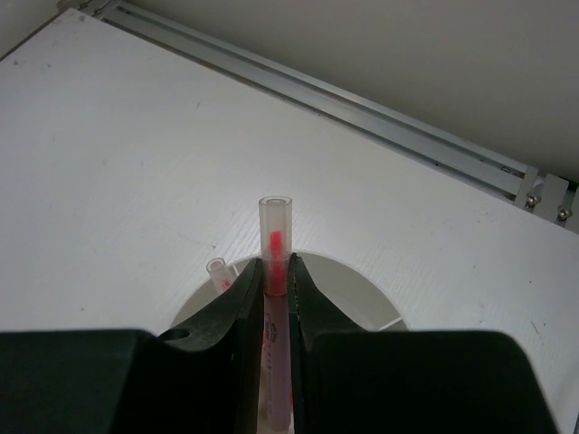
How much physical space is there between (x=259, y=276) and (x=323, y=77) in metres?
0.369

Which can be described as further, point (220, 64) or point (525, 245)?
point (220, 64)

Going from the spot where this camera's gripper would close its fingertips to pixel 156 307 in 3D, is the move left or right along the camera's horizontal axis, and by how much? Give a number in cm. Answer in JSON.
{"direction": "left", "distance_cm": 11.1}

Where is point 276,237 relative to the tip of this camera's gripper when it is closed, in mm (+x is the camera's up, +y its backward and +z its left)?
(12, 2, 1)

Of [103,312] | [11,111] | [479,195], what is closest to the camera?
[103,312]

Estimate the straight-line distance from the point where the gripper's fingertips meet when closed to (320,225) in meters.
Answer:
0.185

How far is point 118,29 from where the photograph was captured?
460 mm

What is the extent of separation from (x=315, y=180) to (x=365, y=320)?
169 millimetres

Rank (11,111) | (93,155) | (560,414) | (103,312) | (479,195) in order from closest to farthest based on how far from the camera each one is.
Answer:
(560,414) < (103,312) < (479,195) < (93,155) < (11,111)

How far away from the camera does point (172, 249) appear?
0.328 m

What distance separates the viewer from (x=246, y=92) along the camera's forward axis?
403 millimetres

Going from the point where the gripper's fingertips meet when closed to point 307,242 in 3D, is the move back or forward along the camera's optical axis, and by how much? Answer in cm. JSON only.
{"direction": "forward", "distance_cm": 17.5}

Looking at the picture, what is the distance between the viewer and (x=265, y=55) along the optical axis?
45.5 cm

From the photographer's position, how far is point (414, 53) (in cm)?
34.4

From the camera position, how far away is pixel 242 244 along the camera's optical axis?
326 mm

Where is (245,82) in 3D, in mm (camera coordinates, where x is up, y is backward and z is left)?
(164, -427, 55)

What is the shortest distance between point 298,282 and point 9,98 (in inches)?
19.01

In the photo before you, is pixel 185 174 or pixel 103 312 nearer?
pixel 103 312

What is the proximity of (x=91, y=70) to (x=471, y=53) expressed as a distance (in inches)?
16.57

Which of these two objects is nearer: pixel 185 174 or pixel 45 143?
pixel 185 174

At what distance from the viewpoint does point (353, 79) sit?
0.410 metres

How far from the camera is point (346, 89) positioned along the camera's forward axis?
1.403 feet

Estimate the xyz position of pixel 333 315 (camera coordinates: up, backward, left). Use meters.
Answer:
(-0.023, -0.087, -0.010)

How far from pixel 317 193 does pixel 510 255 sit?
0.179 metres

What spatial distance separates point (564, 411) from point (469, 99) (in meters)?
0.276

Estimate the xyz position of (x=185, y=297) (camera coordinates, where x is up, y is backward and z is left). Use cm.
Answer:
(-6.8, -30.8, 9.2)

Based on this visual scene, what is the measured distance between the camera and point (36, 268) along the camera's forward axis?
1.069 ft
